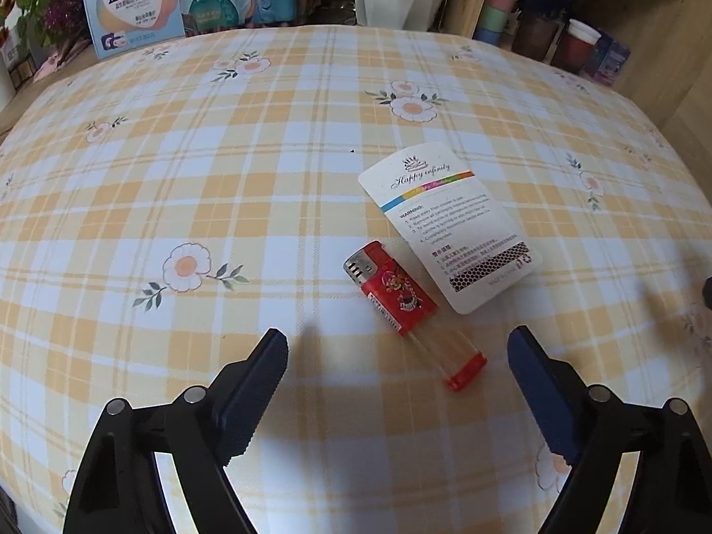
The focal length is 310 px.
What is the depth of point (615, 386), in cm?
14.5
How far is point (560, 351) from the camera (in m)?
0.154
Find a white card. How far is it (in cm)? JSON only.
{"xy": [458, 230], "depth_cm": 16.9}
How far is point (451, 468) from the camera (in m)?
0.114
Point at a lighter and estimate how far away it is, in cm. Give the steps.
Pixel: (382, 279)
Edge pixels: (356, 252), (472, 379)
Size in pixels = sqrt((472 - 356)^2 + (379 - 252)^2) = 172 px
Real size: about 8.4 cm
Distance from the camera = focal length * real size / size in pixels = 310 * 8.4 / 172 = 15.1 cm
